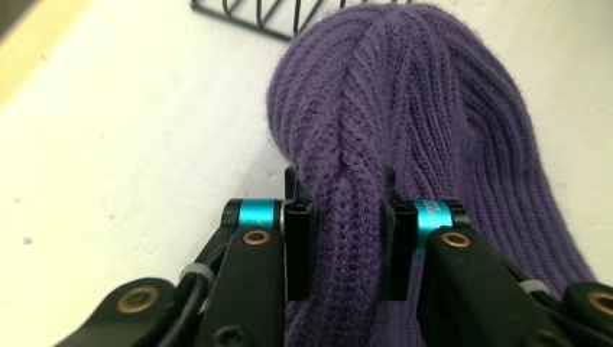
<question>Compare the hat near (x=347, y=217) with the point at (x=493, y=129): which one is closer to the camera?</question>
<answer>The hat near (x=347, y=217), it seems.</answer>
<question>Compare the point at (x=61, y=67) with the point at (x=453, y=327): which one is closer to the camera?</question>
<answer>The point at (x=453, y=327), it seems.</answer>
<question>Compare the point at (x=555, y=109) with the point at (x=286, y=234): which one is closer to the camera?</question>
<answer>The point at (x=286, y=234), it seems.</answer>
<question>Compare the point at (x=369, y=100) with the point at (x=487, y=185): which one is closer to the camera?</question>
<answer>The point at (x=369, y=100), it seems.</answer>
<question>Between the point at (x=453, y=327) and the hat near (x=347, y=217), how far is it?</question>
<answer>Around 34 mm.</answer>
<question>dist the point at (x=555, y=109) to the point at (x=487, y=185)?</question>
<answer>Straight line: 89 mm.</answer>
